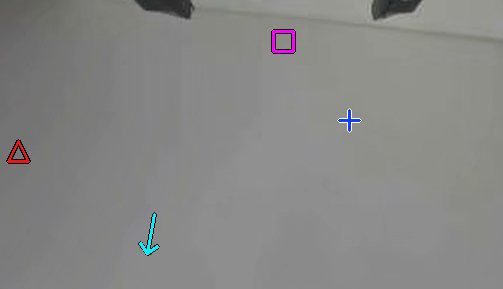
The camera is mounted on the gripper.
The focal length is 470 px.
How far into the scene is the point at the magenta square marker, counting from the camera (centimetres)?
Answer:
63.2 cm
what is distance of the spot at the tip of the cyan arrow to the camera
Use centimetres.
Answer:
58.2 cm
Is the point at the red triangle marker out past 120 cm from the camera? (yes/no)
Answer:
no
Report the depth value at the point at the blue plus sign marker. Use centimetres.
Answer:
61.8 cm
